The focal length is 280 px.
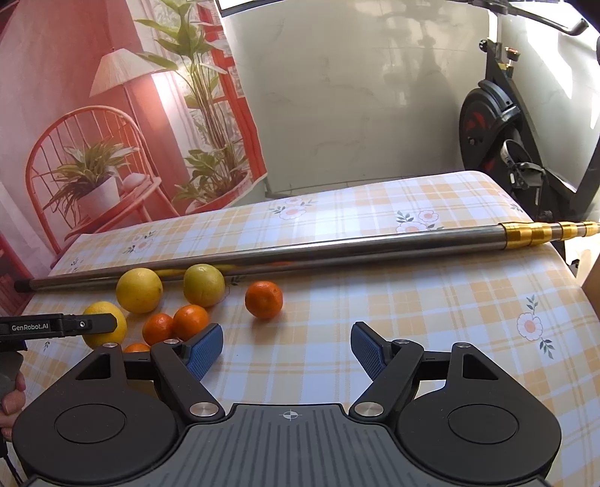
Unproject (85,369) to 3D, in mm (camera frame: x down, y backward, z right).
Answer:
(32, -64, -61)

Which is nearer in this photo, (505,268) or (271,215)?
(505,268)

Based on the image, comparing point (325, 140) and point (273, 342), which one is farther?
point (325, 140)

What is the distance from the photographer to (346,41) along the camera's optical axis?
914mm

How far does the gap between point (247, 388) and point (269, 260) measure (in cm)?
13.5

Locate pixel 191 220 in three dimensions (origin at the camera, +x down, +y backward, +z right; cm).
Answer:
(-7.3, -46.4, -16.5)

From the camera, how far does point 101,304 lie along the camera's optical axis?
0.787 feet

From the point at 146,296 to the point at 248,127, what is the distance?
3.237ft

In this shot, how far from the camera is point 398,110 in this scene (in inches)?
43.10

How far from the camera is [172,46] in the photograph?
2.249 ft

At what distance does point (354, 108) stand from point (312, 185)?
1.487 feet

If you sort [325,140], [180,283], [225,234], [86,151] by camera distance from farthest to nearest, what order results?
[325,140] → [86,151] → [225,234] → [180,283]

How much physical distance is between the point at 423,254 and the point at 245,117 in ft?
3.379

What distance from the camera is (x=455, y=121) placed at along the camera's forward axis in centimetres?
106.3

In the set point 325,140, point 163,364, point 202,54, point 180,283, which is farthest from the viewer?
point 325,140

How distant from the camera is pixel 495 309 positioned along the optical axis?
0.664 ft

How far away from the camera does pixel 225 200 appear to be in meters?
1.085

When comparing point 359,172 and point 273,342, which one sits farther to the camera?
point 359,172

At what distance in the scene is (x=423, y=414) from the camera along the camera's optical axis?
0.052 metres

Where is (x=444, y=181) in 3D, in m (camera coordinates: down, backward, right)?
(-0.125, -0.375, 0.246)

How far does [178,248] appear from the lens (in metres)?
0.405

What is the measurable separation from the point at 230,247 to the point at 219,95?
2.780 ft

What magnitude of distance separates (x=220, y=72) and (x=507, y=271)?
1102mm
